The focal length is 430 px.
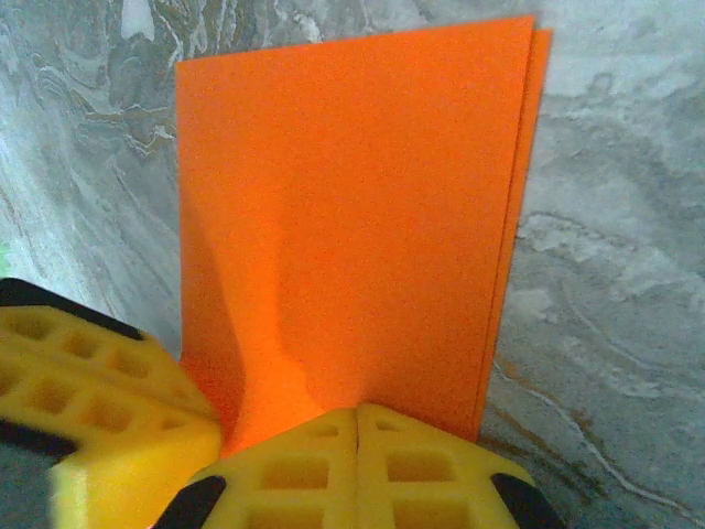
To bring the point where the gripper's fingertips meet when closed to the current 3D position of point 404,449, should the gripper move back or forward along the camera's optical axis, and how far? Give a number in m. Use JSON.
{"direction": "back", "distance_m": 0.022}

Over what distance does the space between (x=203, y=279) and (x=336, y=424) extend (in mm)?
67

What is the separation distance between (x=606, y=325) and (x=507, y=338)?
15mm

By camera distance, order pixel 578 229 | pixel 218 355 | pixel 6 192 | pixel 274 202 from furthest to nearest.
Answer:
pixel 6 192 → pixel 218 355 → pixel 274 202 → pixel 578 229

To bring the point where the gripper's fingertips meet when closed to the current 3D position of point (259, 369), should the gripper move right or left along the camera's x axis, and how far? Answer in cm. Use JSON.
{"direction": "left", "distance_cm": 2.7}

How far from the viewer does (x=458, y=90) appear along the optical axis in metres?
0.07

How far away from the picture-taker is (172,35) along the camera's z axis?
0.12 m

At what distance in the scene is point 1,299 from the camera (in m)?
0.11

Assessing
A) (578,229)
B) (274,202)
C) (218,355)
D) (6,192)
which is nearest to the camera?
(578,229)

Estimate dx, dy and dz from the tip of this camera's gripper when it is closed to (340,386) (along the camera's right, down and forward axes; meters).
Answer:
(-0.004, -0.008, 0.004)

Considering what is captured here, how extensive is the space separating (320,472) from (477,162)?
0.06m

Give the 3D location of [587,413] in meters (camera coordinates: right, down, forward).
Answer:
(0.036, 0.023, 0.065)

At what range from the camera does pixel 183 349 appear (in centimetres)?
14.3

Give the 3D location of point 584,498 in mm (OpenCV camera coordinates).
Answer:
(36, 37, 67)

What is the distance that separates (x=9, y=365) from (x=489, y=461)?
0.10 metres

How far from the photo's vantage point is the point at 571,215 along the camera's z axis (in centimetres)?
6.2

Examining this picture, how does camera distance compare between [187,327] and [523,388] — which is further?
[187,327]

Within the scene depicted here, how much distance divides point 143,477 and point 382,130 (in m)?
0.09

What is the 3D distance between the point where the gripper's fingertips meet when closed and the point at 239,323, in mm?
46

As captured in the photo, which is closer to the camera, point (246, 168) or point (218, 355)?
point (246, 168)

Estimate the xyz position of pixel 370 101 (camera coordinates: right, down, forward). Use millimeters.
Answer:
(3, -31, 80)

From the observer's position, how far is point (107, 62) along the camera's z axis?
14.7 cm

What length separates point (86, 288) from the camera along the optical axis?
19.3 cm

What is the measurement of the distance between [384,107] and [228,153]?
49 millimetres

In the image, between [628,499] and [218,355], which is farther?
[218,355]

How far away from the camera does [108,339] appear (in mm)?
115

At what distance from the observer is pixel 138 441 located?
0.09 metres
